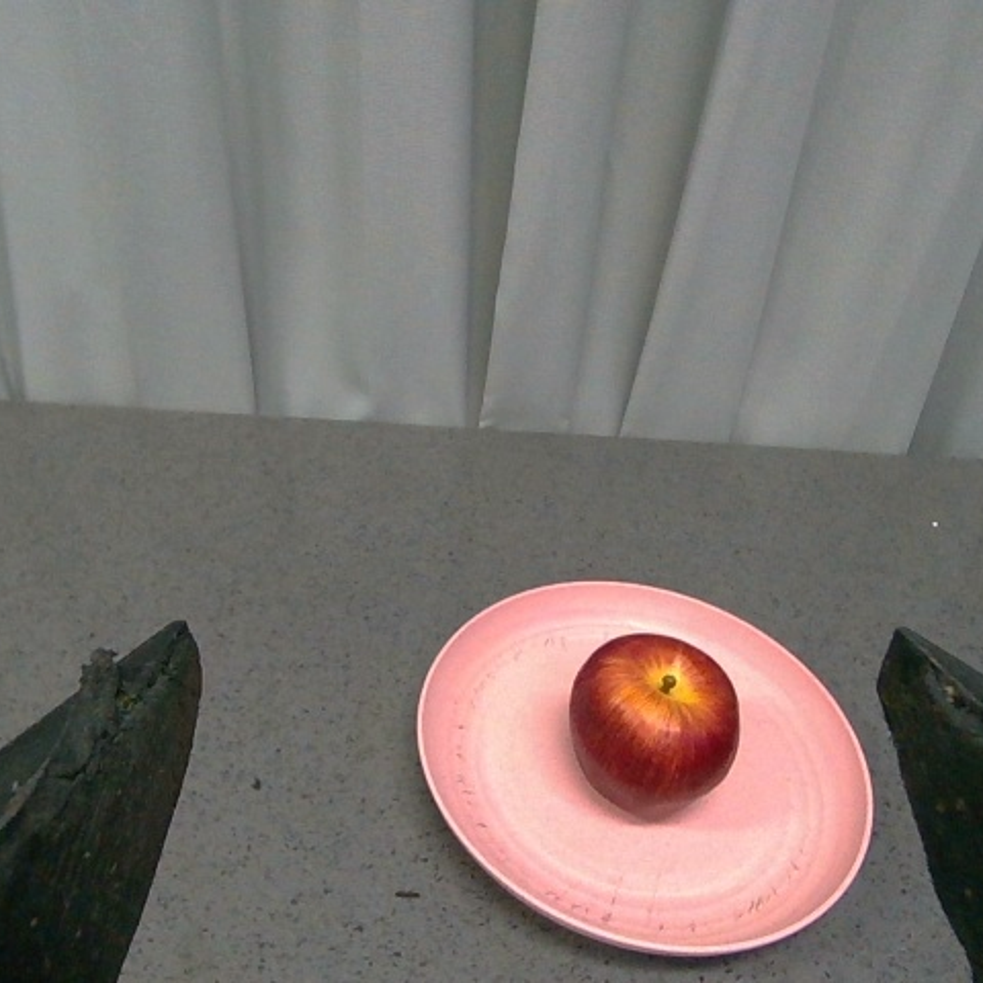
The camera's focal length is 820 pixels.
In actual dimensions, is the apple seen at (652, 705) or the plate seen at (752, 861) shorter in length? apple
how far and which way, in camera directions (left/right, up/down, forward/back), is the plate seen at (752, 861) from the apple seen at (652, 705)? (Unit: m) right: 0.051, then down: 0.077, then forward: 0.013
